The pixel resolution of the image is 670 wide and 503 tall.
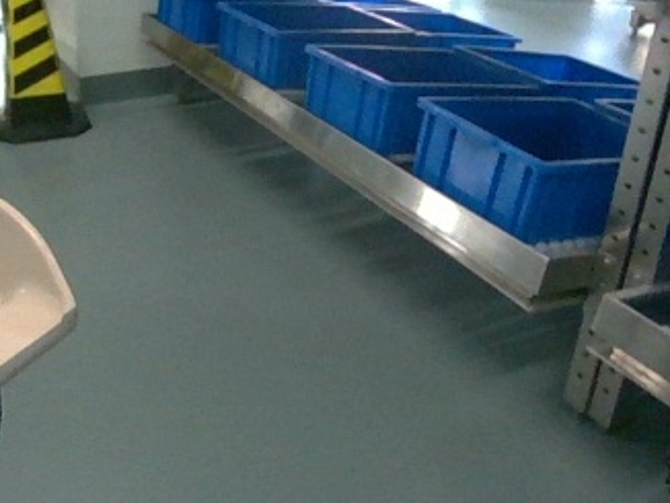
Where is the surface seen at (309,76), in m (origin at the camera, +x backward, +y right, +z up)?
(-2.114, -0.065, 0.455)

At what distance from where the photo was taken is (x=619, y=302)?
1.409 metres

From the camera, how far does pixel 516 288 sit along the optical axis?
5.163ft

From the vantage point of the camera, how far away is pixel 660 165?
1.399 metres

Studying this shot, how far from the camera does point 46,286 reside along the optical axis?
247mm

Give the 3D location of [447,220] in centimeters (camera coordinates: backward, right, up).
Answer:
(-171.4, 23.0, 6.5)

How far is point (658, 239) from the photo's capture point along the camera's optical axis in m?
1.439

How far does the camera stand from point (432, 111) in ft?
5.700

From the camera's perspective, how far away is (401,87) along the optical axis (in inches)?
71.70

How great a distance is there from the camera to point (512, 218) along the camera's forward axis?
1.575 metres

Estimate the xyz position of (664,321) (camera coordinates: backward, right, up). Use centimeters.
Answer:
(-141.9, 54.6, -11.4)

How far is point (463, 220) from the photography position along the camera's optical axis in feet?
5.480
